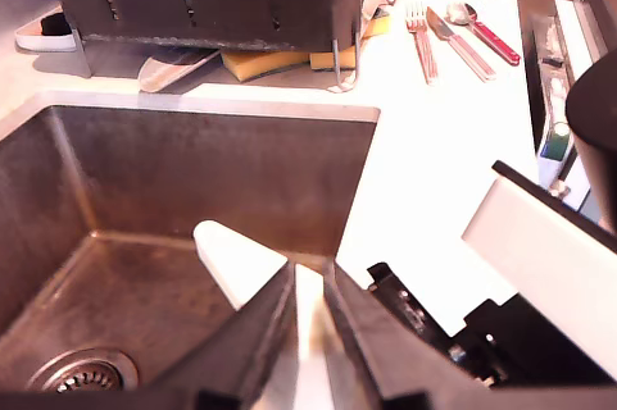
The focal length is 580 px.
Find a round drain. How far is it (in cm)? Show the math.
Pixel: (85, 369)
Edges: (37, 372), (135, 367)
Size in the image = √((135 − 37)² + (372 − 367)²) = 98 px
Physical size ≈ 9.6 cm
Depth = focal length × physical size ÷ size in the image = 580 × 9.6 ÷ 98 = 56.8 cm
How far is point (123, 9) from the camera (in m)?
0.564
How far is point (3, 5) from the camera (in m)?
0.706
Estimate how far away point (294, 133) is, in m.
0.569
